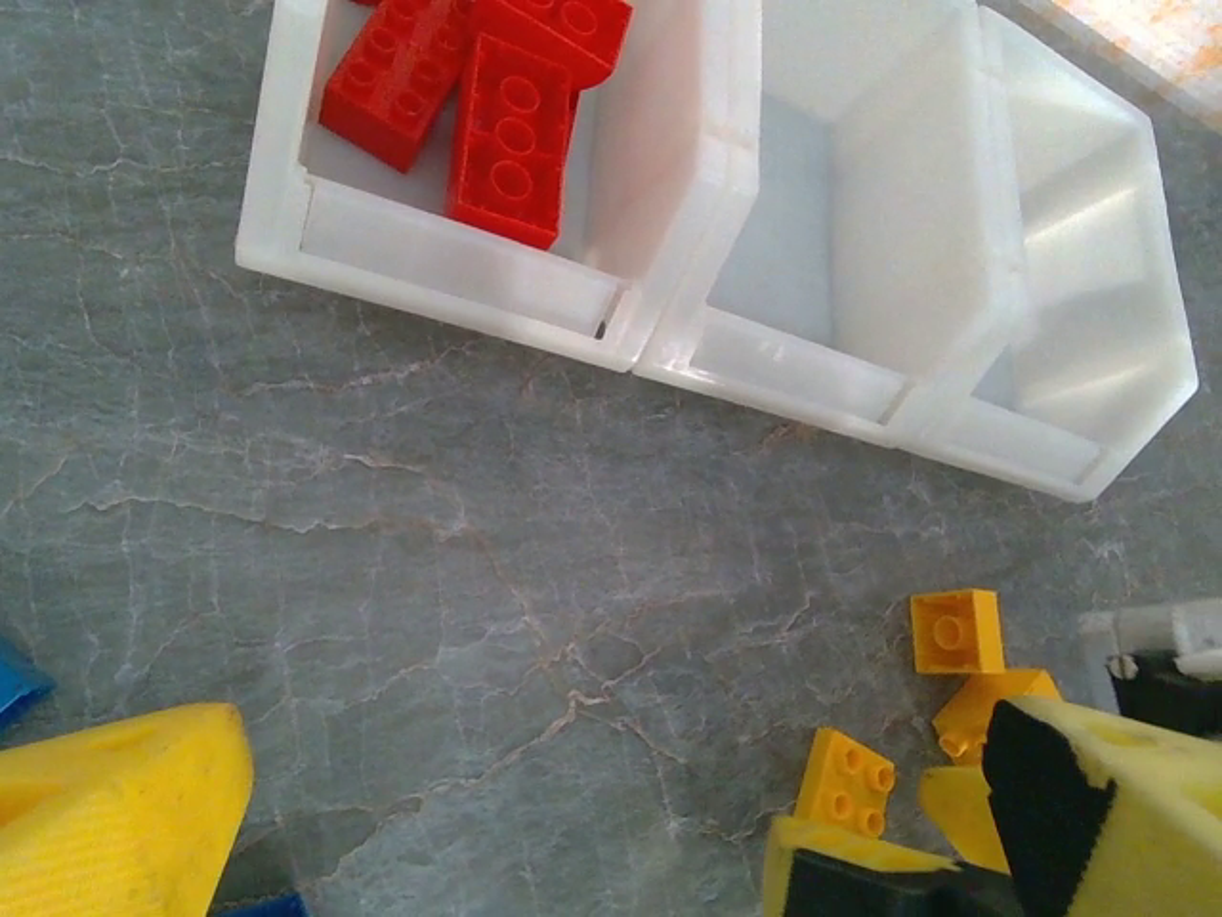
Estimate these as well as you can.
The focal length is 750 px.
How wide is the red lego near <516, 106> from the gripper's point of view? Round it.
3 cm
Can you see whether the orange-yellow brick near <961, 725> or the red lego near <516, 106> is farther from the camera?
the orange-yellow brick
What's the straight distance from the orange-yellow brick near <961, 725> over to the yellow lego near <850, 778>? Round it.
6 cm
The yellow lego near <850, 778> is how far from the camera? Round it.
27 cm
